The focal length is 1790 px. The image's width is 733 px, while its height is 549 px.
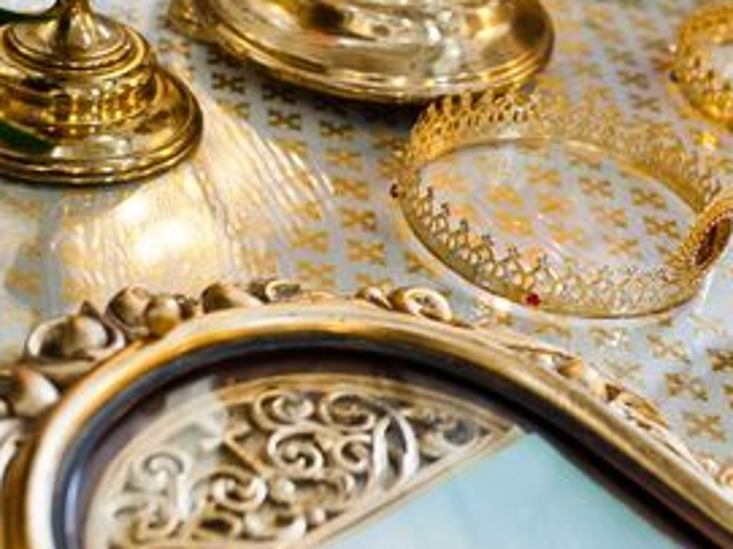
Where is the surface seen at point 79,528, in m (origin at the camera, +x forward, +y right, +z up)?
(0.71, -0.11, -0.10)

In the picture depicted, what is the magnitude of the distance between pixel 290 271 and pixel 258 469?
210 millimetres

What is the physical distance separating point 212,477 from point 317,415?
0.20 ft

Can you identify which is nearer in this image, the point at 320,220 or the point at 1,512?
the point at 1,512

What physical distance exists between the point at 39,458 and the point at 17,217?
0.88 ft

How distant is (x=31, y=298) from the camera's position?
0.91m

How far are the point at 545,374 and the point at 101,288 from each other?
0.24 m

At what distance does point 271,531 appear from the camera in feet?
2.40

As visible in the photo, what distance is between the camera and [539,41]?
1152 mm

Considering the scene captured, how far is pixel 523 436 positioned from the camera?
0.79 m

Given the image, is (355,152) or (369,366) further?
(355,152)

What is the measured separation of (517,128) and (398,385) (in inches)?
12.1

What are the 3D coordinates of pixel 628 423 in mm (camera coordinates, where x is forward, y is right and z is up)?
(790, 116, -66)

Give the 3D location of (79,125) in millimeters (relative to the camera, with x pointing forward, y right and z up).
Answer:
(997, -156, 82)

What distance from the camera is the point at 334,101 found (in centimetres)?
111

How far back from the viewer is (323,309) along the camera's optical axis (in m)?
0.82

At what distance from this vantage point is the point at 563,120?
1082mm

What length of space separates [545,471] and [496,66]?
393 mm

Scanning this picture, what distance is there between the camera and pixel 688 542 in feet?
2.48

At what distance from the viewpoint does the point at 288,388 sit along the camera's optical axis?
80cm

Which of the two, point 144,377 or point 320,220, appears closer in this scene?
point 144,377
